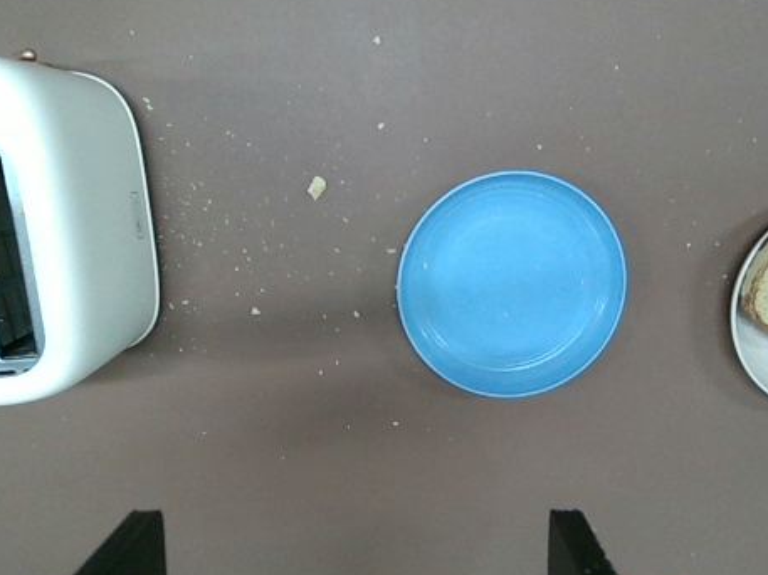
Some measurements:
**Question:** If the two vertical halves of the frame changed places, would the blue plate at (513, 269) be found to the right of the centre line? Answer in JSON.
**Answer:** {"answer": "no"}

**Question:** Once the photo is flipped top to bottom, which side of the frame holds the white toaster at (31, 145), right or left? Answer in JSON.
**Answer:** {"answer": "left"}

